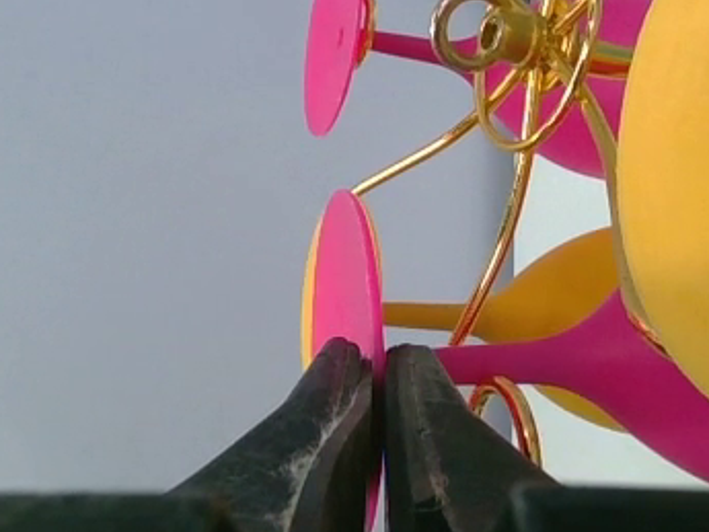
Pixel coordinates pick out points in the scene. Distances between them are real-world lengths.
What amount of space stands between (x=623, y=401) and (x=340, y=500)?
12.6 cm

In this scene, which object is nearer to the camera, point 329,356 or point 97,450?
point 329,356

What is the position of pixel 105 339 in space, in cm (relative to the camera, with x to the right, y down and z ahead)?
(-22.4, 6.7, 74.1)

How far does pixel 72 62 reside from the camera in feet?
2.502

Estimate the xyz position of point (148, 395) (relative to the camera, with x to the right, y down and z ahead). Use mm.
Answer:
(-187, 118, 748)

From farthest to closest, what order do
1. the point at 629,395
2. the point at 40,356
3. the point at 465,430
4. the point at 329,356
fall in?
the point at 40,356 > the point at 629,395 > the point at 329,356 > the point at 465,430

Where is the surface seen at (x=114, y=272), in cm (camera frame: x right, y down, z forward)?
(-22.0, 0.5, 75.1)

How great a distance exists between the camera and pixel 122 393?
2.428ft

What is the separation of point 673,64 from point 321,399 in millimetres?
68

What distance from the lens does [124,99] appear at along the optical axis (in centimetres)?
77.5

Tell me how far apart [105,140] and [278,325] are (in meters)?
0.239

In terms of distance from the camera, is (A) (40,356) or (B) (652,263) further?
(A) (40,356)

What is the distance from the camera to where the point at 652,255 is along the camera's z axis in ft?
0.371

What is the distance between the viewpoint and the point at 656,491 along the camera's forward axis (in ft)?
0.112

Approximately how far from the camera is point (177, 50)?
0.798m

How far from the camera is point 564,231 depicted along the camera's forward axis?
2.518ft

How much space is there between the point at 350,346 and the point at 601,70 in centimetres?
10.1

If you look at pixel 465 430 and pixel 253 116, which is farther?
pixel 253 116

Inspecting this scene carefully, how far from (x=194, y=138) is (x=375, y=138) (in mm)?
190

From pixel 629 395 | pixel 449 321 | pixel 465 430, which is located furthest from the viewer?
pixel 449 321

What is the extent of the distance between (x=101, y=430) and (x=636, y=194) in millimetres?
686

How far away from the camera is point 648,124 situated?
0.383 ft

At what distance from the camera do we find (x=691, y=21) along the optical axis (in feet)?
0.358
